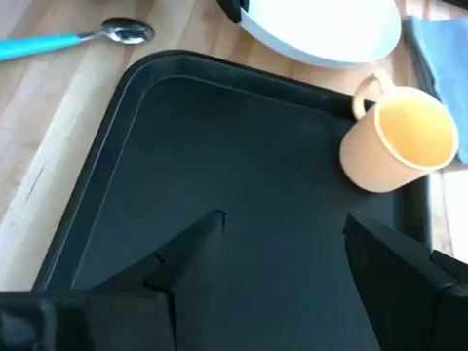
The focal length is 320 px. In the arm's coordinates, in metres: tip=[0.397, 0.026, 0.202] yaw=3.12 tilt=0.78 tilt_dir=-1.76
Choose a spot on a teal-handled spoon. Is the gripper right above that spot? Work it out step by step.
Teal-handled spoon: pixel (50, 44)
Spot straight below the gripper: (236, 280)
Offset right in the picture ~ -0.209 m
Offset up in the picture ~ 0.231 m
Picture right, in the arm's axes = (cos(yaw), sin(yaw)) = (cos(3.12), sin(3.12)) = (-1.000, 0.022)
Picture up, in the arm's axes = (-sin(yaw), cos(yaw)) = (-0.022, -1.000)
Move = offset right * picture right + offset up * picture up = -0.209 * (-1.000, 0.022) + 0.231 * (-0.022, -1.000) = (0.204, -0.236) m
New position = tip + move = (0.397, 0.026) + (0.204, -0.236) = (0.601, -0.210) m
Length of the move = sqrt(0.204**2 + (-0.236)**2) = 0.312 m
Lined up (within 0.02 m)? 0.312 >= 0.02, so no
